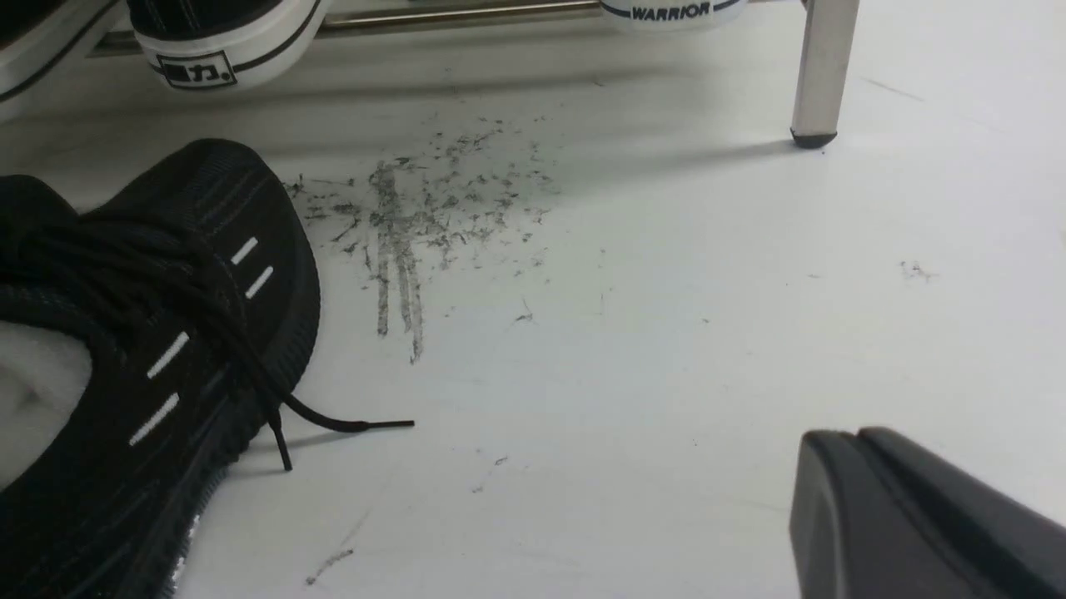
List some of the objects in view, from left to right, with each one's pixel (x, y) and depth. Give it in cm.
1. black and white sneaker: [192, 294]; 24.3 cm
2. black and white sneaker: [196, 45]; 31.4 cm

